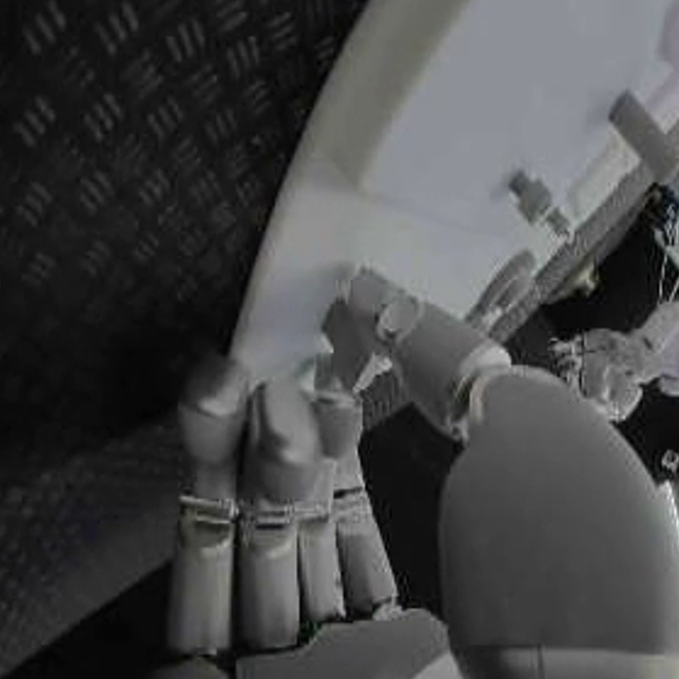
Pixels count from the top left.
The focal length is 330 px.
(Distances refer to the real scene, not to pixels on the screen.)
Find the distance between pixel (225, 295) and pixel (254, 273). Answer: The 3D distance between pixel (225, 295) and pixel (254, 273) comes to 0.010 meters.
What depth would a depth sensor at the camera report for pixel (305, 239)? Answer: In this image, the depth of pixel (305, 239) is roughly 0.094 meters.
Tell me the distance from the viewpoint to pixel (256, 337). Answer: The distance between the lens and pixel (256, 337) is 0.111 meters.
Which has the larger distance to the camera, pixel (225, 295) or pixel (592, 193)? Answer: Of pixel (225, 295) and pixel (592, 193), the one with the larger depth is pixel (592, 193).
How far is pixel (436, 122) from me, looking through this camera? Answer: The camera depth at pixel (436, 122) is 0.069 meters.
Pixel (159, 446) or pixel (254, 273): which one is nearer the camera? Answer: The nearer to the camera, of pixel (159, 446) and pixel (254, 273), is pixel (254, 273).
